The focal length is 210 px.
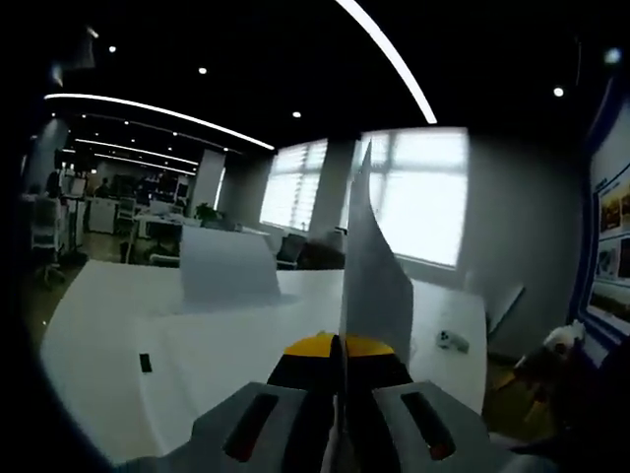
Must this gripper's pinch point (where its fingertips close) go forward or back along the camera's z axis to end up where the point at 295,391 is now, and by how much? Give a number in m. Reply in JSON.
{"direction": "back", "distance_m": 0.065}

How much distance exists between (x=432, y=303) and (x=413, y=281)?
64.4cm

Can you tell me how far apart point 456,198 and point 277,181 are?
3443 millimetres

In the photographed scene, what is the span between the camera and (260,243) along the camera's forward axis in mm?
460

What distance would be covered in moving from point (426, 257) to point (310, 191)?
2.228m

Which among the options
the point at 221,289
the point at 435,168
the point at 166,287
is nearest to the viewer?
the point at 221,289

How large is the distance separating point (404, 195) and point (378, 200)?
375 millimetres

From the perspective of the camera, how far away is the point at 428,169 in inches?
93.25

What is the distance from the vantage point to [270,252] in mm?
468

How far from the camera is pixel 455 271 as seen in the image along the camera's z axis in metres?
2.053

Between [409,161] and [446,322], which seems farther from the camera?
[409,161]

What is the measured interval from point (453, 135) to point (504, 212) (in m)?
1.201

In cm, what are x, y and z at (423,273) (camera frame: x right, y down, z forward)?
(107.0, 42.4, 228.9)

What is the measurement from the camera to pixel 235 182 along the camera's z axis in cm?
537.4

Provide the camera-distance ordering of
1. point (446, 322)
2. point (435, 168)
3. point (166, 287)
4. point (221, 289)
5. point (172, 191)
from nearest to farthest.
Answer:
point (221, 289)
point (166, 287)
point (446, 322)
point (435, 168)
point (172, 191)

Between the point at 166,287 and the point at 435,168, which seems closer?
the point at 166,287

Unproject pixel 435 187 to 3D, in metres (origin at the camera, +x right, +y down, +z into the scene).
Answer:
(1.256, -0.618, 2.300)

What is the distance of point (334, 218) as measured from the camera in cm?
317.7

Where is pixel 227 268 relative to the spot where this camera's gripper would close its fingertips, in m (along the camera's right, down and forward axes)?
(-0.205, 0.010, 0.242)

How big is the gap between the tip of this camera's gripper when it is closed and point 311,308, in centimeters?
68.5

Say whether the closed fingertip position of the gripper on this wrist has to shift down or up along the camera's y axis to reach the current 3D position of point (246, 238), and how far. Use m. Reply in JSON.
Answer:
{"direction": "up", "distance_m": 0.048}

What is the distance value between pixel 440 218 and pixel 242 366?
2.442 m

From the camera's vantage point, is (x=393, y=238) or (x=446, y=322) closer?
(x=446, y=322)

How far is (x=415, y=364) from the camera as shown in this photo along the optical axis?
1.516 ft

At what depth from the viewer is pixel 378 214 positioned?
2.757 metres

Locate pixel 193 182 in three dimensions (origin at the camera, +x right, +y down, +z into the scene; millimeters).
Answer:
(-3477, -1358, 4147)

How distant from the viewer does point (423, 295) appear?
1285 millimetres
